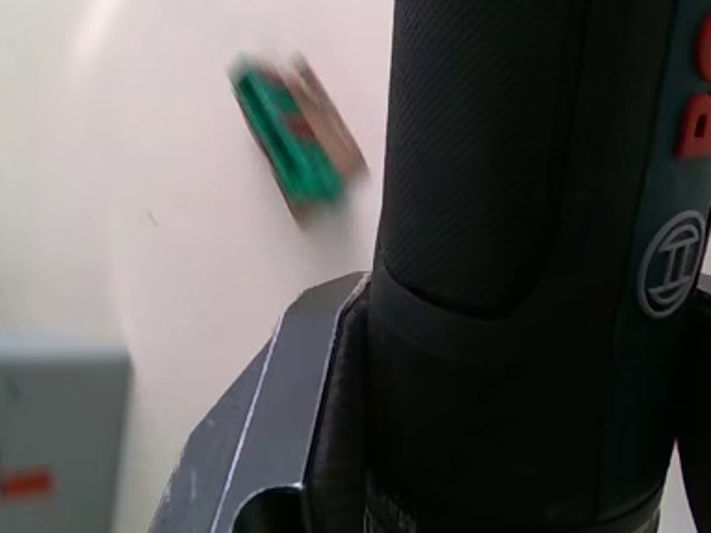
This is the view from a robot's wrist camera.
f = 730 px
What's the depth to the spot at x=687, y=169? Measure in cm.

Approx. 6.1 centimeters.

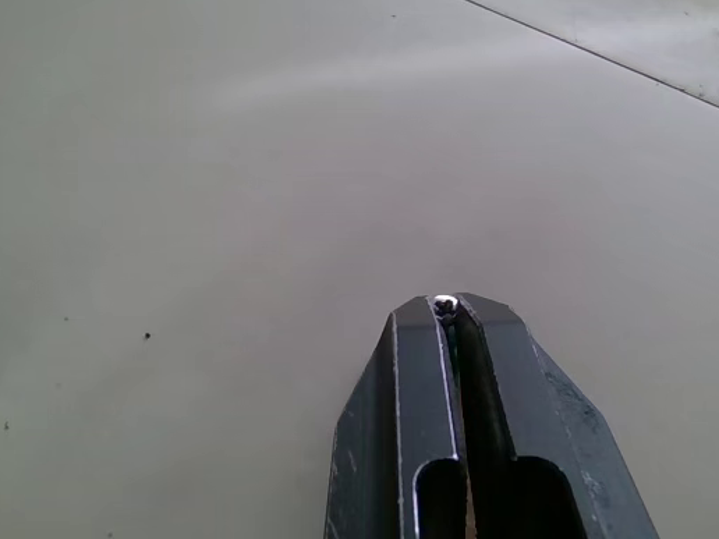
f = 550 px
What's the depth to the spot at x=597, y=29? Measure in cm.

Approx. 18.8 centimeters.

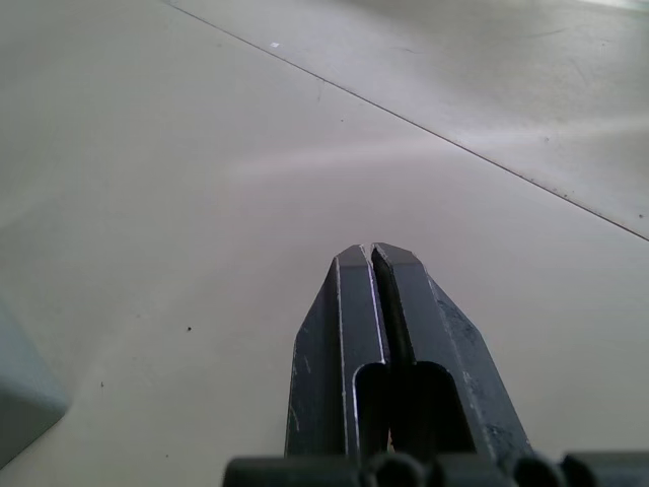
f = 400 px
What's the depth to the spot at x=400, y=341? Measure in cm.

Approx. 6.4 centimeters.

